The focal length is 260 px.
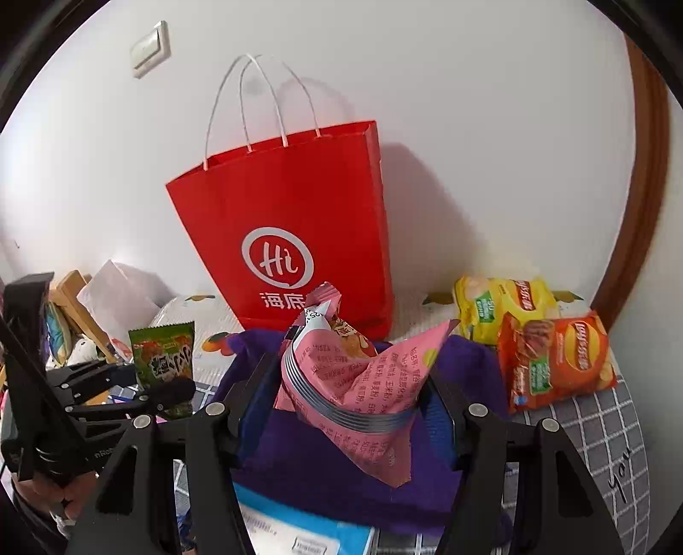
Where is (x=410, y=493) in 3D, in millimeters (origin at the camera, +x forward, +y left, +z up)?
(200, -63, -203)

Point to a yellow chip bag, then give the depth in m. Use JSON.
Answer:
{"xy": [503, 304], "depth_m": 0.308}

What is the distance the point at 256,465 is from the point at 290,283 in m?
0.221

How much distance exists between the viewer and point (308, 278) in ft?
0.941

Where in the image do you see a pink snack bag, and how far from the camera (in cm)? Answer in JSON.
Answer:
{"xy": [362, 384], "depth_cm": 8.7}

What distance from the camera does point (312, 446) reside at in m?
0.258

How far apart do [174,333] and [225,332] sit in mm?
267

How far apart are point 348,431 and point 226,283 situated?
0.960 ft

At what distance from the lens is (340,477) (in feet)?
0.738

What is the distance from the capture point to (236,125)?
0.290 metres

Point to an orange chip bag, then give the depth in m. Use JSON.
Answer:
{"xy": [555, 359], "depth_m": 0.229}

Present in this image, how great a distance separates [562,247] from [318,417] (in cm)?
46.9

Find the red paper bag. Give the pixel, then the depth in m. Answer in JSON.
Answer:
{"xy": [298, 222], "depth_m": 0.241}

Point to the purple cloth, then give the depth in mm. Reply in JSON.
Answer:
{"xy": [325, 464], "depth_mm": 238}

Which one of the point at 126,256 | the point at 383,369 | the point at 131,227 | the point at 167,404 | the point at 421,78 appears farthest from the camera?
the point at 126,256

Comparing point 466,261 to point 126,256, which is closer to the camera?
point 466,261

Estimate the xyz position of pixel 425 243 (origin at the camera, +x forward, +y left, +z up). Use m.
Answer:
(0.380, -0.118, 0.071)

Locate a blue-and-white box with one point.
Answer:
(295, 533)

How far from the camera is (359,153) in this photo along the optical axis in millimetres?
193

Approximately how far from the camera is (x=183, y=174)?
0.240m

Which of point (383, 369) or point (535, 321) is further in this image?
point (535, 321)

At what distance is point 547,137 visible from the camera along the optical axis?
0.768ft

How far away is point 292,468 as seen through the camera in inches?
9.27
